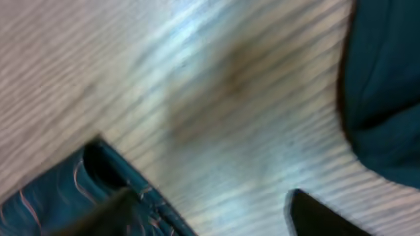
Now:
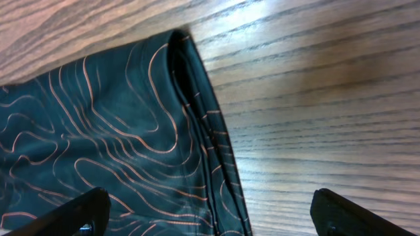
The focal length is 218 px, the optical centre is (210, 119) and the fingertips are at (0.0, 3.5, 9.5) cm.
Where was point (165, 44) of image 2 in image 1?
[80, 160]
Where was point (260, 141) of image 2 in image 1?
[197, 195]
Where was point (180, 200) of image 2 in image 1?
out of view
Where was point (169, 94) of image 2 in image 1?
[97, 193]
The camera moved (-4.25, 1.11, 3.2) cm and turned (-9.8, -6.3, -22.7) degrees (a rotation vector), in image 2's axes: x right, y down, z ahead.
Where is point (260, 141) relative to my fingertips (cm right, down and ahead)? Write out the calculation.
Same point in image 1: (197, 195)
Lens distortion: small
Corrected for the turn = (197, 195) rotated by (9.8, 6.3, 22.7) degrees = (201, 150)
Disparity in x = 201 - 260 = -59 px
Pixels from centre = 201 - 210 = -9 px
Depth = (focal length · move right - pixels from centre · move ahead) / disparity = (218 · (-4.25) - (-9) · 3.2) / (-59) = (-926.5 - (-28.8)) / (-59) = -897.7 / (-59) = 15.2 cm
Right of the camera = (x - centre x) · depth / focal length = (260 - 210) · 15.2 / 218 = 3.5 cm
Down from the camera = (y - centre y) · depth / focal length = (141 - 119) · 15.2 / 218 = 1.5 cm
Offset = (right, down, depth) - fingertips = (3.5, 1.5, 15.2) - (0.0, 3.5, 9.5) = (3.5, -2.0, 5.7) cm
Between the fingers? no
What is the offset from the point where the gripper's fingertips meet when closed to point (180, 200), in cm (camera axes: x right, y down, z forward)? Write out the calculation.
Same point in image 1: out of view, so can't triangulate
Depth ≈ 18.4 cm
Right of the camera = (x - centre x) · depth / focal length = (180 - 210) · 18.4 / 218 = -2.5 cm
Down from the camera = (y - centre y) · depth / focal length = (200 - 119) · 18.4 / 218 = 6.8 cm
Offset = (right, down, depth) - fingertips = (-2.5, 6.8, 18.4) - (0.0, 3.5, 9.5) = (-2.5, 3.3, 8.9) cm
Between the fingers? no
